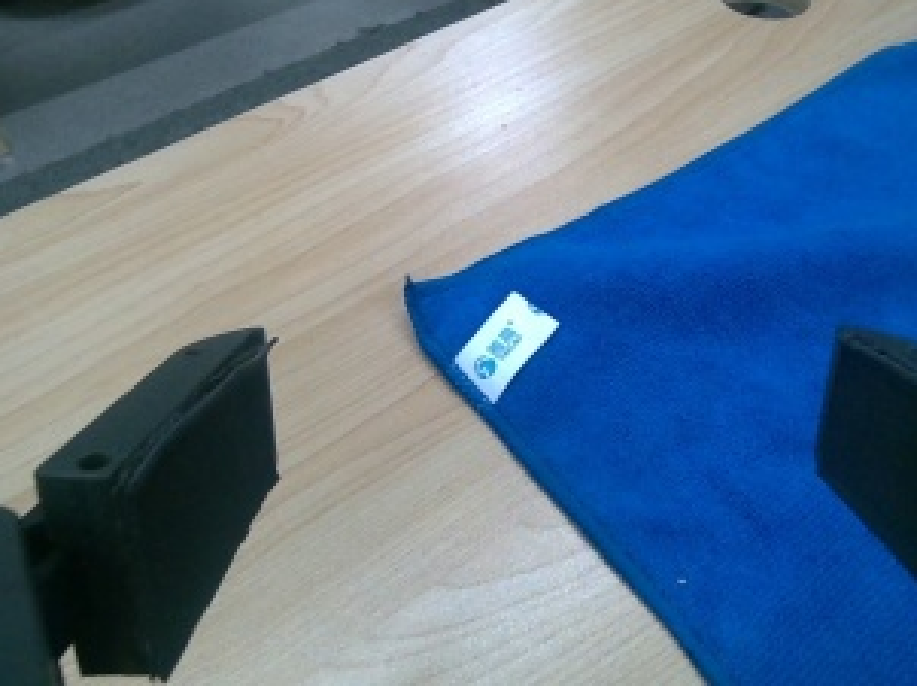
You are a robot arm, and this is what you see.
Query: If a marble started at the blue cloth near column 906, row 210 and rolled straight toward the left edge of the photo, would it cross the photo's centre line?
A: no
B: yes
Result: B: yes
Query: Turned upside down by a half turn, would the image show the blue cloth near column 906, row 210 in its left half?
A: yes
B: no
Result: A: yes
